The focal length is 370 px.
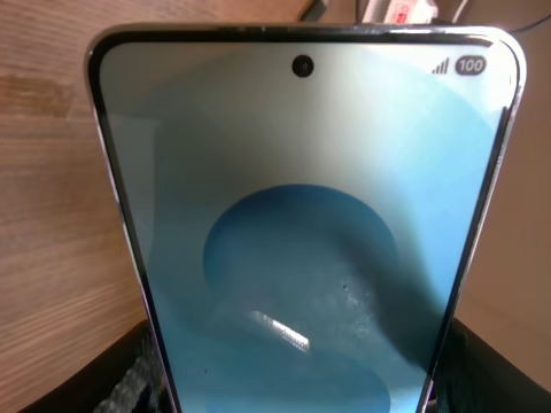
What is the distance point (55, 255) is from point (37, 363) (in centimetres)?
8.8

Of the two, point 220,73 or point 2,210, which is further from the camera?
point 2,210

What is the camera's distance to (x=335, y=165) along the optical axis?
0.073 m

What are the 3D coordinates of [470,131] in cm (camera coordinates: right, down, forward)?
(3.6, -1.4, 6.7)

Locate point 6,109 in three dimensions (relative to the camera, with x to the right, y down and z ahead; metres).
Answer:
(-0.107, -0.039, 0.154)

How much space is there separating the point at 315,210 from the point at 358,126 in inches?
0.77

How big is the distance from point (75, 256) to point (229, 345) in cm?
16.7

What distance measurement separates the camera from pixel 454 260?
8.0 cm

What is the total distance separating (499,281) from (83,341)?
0.790 m

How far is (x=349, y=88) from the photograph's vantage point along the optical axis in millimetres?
66

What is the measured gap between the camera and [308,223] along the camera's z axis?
3.11 inches

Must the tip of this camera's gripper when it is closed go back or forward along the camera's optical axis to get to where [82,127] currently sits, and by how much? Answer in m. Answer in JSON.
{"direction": "forward", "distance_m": 0.089}

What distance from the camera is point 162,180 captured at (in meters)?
0.077

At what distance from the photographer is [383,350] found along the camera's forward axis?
0.306 feet

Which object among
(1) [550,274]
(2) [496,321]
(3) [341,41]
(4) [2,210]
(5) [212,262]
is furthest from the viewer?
(2) [496,321]

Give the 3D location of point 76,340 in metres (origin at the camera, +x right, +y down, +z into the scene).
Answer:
(-0.139, 0.094, 0.268)

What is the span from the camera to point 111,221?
0.235 meters

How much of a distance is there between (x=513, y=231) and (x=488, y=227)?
0.047 metres

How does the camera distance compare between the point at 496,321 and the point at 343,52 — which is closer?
the point at 343,52

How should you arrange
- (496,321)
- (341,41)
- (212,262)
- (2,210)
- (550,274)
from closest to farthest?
(341,41) < (212,262) < (2,210) < (550,274) < (496,321)

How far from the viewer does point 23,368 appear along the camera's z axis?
0.788ft

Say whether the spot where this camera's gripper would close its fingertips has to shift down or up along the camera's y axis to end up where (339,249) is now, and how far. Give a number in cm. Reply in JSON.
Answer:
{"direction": "up", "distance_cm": 2.4}

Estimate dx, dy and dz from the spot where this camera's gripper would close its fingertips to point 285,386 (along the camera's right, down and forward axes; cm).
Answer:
(-0.2, 1.5, 0.6)

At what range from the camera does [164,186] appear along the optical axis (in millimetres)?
77

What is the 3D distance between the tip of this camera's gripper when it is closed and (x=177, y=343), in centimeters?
3.0

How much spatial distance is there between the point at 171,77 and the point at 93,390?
55mm
